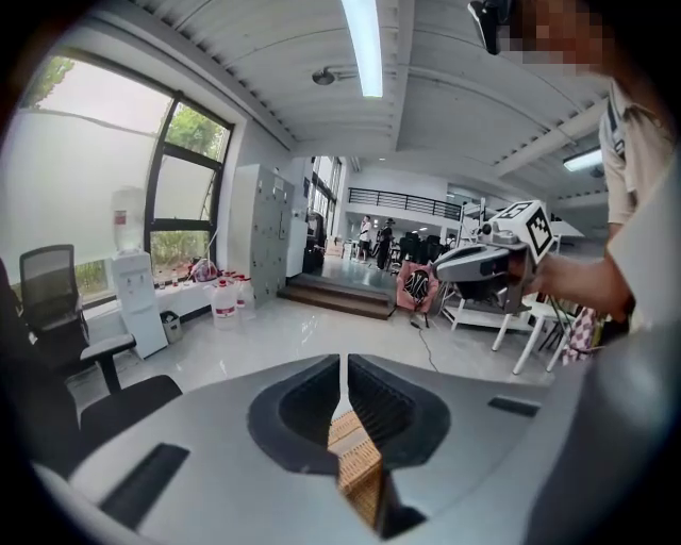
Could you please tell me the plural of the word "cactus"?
Cacti or cactuses
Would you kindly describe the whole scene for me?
This is a wide-angle view of a bright indoor workspace with a shiny pale floor, large windows on the left and a railed upper level at the back. Gripper jaws fill the foreground, while a person on the right holds a device with black-and-white square markers. An office chair, a water dispenser and tall grey lockers stand on the left, and a few people are visible in the distance.
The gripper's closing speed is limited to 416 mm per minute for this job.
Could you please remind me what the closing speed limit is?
416 mm per minute
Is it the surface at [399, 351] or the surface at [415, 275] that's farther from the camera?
the surface at [415, 275]
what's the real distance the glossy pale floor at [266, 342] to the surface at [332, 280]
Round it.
1.9 m
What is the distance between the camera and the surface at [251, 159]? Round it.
1.9 m
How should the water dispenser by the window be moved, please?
Keep it upright and move it slowly.
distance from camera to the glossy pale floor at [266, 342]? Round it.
1.5 m
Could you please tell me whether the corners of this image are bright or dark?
The corners are dark, as the round wide-angle view leaves black around the edges.
